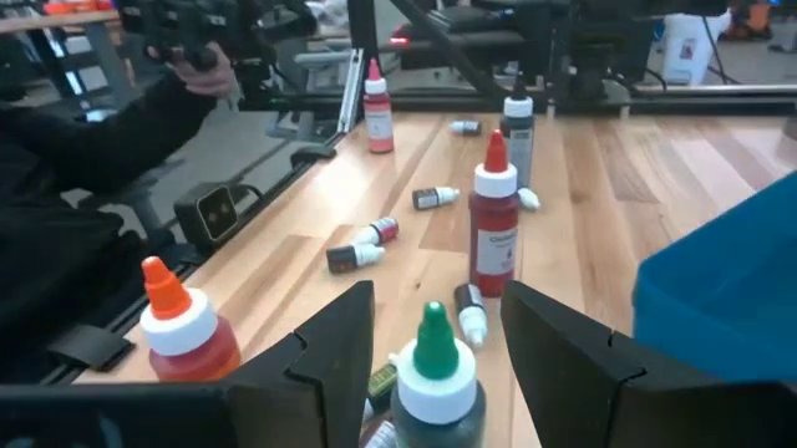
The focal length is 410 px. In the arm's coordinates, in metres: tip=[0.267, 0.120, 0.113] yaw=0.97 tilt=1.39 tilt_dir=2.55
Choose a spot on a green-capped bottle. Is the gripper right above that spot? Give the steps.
Green-capped bottle: at (435, 375)
Spot straight below the gripper: (436, 384)
Gap right in the image ≈ -0.001 m
Gap up in the image ≈ 0.003 m
Image right, in the arm's axes = (cos(yaw), sin(yaw)) = (cos(0.97), sin(0.97)) = (0.565, 0.825)
Image up, in the arm's axes = (-sin(yaw), cos(yaw)) = (-0.825, 0.565)
Move = gap right × image right + gap up × image up = -0.001 × (0.565, 0.825) + 0.003 × (-0.825, 0.565) = (-0.003, 0.001) m
Goal = tip + move = (0.267, 0.120) + (-0.003, 0.001) = (0.264, 0.121) m
Length of the move = √((-0.003)² + 0.001²) = 0.003 m
Lined up (within 0.02 m)? 0.003 < 0.02, so yes
